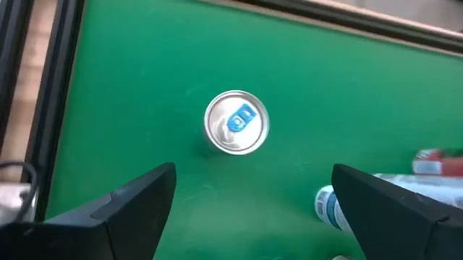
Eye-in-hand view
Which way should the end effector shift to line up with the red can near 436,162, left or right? right
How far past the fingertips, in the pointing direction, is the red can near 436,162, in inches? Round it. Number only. 8
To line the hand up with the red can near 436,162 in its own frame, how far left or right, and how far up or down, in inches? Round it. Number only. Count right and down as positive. (11, 4)
